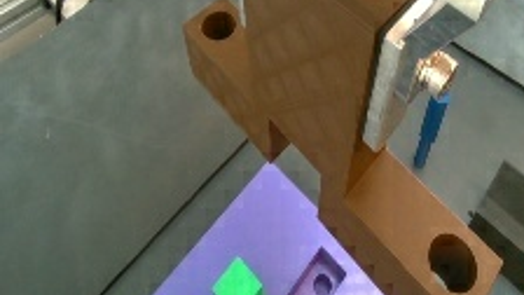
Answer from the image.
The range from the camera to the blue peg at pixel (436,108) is 0.42 m.
